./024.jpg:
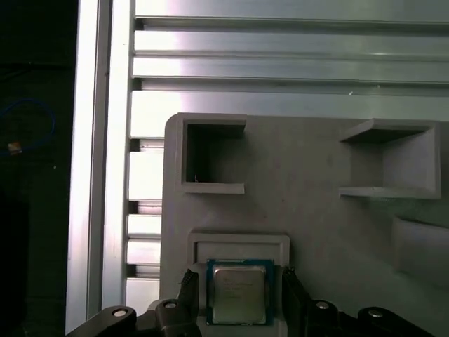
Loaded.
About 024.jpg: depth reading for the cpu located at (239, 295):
0.153 metres.
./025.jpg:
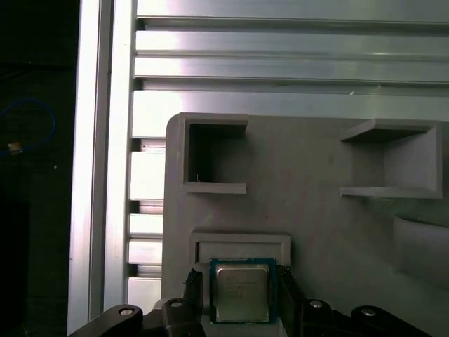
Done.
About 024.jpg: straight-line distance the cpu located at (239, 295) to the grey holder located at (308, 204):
0.067 metres.
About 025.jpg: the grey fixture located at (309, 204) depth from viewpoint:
0.170 metres.
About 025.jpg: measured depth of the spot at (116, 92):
0.180 metres.
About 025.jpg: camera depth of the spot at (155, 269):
0.176 metres.
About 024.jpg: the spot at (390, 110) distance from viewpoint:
0.178 metres.
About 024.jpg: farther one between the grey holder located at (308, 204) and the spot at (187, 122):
The grey holder located at (308, 204).
